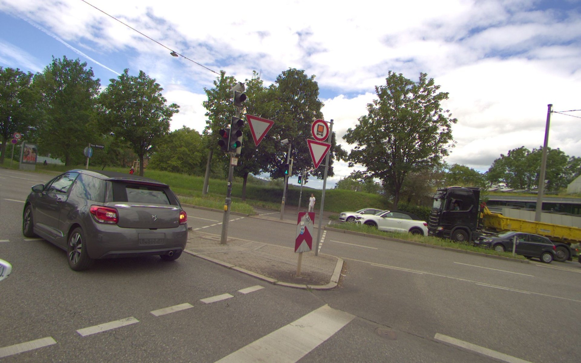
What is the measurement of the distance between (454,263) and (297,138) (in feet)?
61.2

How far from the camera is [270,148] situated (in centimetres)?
2393

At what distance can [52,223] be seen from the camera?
4931 millimetres

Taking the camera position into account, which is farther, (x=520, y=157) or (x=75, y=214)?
(x=520, y=157)

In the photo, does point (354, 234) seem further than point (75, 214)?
Yes

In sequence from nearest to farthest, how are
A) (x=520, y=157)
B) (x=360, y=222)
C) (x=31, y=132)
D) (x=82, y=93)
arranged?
(x=360, y=222), (x=31, y=132), (x=82, y=93), (x=520, y=157)

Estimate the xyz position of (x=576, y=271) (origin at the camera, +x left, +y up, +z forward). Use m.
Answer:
(-13.91, -3.86, 14.60)

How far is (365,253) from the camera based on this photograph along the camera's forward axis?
10.7m

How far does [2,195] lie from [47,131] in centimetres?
2581

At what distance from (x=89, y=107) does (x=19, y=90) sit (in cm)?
674

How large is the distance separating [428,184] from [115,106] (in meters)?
29.8

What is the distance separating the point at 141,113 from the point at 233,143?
76.8ft

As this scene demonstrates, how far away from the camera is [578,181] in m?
42.9

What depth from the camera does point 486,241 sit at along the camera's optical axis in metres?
17.1

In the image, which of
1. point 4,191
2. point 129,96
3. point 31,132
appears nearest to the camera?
point 4,191

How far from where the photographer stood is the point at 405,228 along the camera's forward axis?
17399 mm

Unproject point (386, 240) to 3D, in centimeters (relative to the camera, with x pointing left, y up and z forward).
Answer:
(-466, -245, 1475)

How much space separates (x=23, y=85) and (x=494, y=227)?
4335 centimetres

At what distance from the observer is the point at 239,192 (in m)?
32.7

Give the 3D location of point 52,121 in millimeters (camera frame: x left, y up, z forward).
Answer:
(26130, 7207, 32569)

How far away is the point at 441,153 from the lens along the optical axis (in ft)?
68.2

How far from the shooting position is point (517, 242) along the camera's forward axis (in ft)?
50.1
